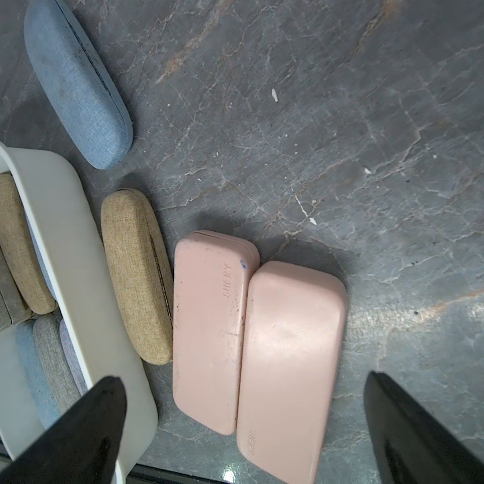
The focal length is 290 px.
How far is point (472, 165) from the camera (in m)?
0.17
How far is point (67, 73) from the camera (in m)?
0.25
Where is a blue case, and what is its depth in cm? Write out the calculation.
Location: (75, 79)
Endpoints: (30, 0), (120, 161)
Size in pixels = sqrt((120 - 30)^2 + (161 - 0)^2) = 184 px
Actual size ≈ 15.9 cm
Depth = focal length * actual size / size in pixels = 290 * 15.9 / 184 = 25.1 cm
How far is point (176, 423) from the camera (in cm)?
32.8
